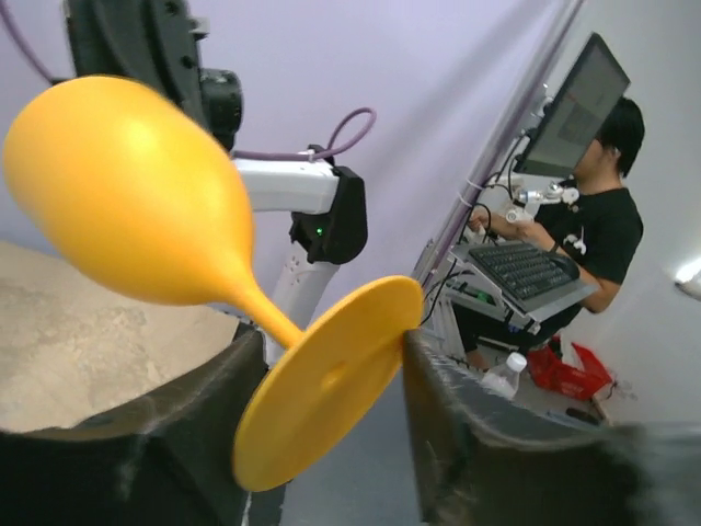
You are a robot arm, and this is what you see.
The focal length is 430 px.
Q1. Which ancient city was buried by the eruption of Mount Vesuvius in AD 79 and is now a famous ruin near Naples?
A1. Pompeii

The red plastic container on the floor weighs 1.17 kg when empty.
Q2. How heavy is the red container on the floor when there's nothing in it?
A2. The red container weighs 1.17 kg when empty.

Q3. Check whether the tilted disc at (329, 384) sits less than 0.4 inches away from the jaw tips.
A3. no

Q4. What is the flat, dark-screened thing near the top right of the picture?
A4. It is a computer monitor.

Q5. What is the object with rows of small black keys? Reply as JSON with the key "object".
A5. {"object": "keyboard"}

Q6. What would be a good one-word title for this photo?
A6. Gripped

